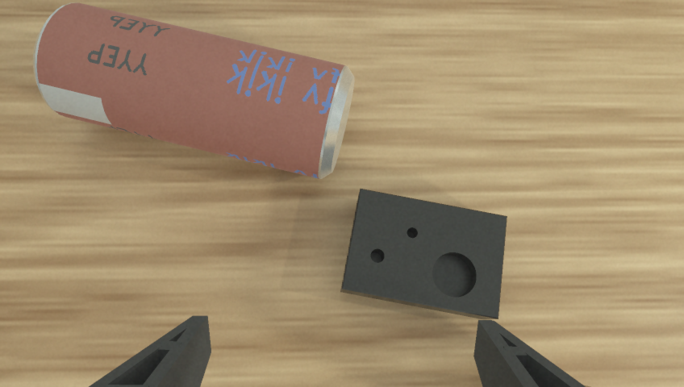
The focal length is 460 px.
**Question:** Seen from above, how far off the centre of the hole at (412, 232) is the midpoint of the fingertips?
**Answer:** 55 mm

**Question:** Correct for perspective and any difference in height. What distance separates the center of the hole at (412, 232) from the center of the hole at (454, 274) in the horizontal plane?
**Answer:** 26 mm

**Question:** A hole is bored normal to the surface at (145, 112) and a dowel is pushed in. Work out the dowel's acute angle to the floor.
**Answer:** 34 degrees

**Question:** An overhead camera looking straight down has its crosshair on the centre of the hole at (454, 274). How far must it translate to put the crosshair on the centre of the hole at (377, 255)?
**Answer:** 35 mm

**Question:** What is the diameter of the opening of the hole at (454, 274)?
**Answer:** 20 mm

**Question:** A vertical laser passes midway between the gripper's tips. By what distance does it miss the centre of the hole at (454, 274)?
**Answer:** 58 mm

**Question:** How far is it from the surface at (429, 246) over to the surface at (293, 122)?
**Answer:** 81 mm

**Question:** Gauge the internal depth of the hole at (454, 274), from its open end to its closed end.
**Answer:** 8 mm

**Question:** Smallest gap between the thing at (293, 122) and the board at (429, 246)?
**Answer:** 15 mm

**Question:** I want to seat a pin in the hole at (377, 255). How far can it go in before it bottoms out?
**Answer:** 12 mm

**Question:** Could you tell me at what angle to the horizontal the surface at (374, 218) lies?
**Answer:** 0 degrees

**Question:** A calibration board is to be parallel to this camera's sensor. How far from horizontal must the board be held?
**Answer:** 16 degrees

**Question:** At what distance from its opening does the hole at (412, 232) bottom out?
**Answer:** 9 mm

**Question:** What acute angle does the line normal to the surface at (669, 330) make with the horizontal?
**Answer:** 90 degrees

